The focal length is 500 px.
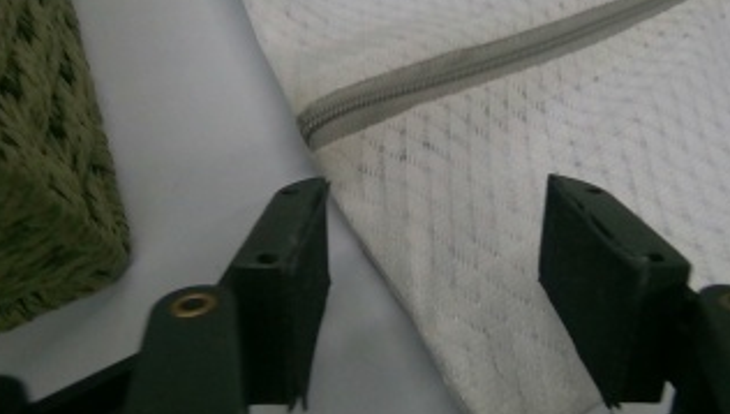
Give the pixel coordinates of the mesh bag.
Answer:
(587,142)

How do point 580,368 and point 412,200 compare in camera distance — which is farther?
point 412,200

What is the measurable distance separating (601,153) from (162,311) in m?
0.115

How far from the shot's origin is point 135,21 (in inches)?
6.53

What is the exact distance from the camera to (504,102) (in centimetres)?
14.2

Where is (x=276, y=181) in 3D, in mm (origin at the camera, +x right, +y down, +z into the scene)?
(-23, -7, 134)

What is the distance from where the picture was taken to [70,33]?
0.148 meters

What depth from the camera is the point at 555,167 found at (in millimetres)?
131

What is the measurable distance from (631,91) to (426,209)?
7.2 centimetres

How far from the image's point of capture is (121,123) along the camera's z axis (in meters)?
0.146

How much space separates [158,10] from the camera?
16.8 cm

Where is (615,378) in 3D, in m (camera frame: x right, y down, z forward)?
(0.036, 0.025, 0.072)

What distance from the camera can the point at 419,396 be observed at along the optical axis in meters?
0.106

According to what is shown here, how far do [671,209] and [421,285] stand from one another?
6.6 centimetres

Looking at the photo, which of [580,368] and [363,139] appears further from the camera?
[363,139]

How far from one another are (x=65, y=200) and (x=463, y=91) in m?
0.103

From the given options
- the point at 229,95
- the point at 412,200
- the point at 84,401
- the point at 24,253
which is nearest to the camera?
the point at 84,401

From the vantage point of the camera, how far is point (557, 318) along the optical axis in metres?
0.112
